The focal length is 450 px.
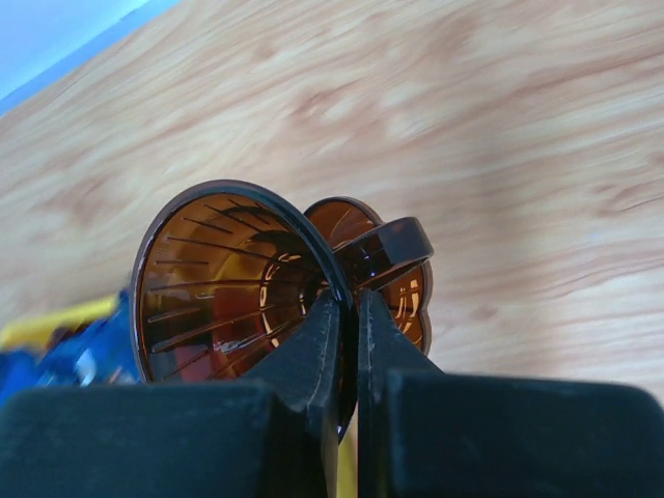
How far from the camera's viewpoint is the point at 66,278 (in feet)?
1.718

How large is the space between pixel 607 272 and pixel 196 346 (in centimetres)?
24.2

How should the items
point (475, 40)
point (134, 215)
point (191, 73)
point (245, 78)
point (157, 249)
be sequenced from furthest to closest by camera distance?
point (134, 215)
point (191, 73)
point (245, 78)
point (475, 40)
point (157, 249)

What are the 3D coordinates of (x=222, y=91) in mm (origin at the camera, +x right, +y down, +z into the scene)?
(-99, -143, 407)

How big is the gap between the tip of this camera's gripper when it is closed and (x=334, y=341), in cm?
5.2

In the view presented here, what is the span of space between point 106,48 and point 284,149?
0.857 ft

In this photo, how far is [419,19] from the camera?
0.318 meters

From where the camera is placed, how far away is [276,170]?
381mm

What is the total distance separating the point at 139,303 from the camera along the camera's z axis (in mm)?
177

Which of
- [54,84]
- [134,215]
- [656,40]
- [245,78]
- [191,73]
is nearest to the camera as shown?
[656,40]

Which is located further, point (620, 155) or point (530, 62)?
point (530, 62)

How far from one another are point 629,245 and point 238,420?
0.296 metres

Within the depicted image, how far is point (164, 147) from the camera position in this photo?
443 millimetres

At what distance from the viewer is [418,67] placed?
320 mm

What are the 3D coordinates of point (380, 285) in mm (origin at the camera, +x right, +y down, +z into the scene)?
(16, 12, 144)

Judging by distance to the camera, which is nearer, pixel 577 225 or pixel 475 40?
pixel 577 225

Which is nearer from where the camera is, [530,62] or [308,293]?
[308,293]

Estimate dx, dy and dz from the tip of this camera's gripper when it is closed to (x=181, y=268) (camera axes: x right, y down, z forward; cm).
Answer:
(-6.1, -0.9, 3.2)

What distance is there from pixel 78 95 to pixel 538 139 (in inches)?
19.02

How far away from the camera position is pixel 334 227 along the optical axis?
167 millimetres

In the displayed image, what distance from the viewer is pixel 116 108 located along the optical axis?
475mm

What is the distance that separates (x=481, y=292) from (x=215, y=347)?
0.191 meters

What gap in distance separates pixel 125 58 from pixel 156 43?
0.153ft

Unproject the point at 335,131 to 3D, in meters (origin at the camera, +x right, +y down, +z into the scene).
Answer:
(0.003, -0.094, 0.353)

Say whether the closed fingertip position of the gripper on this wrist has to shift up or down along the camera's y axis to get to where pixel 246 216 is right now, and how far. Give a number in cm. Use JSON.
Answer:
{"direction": "up", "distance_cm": 3.0}

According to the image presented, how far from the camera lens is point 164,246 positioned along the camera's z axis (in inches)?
6.88

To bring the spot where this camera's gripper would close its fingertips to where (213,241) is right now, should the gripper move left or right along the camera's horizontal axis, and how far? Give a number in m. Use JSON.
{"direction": "left", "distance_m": 0.048}
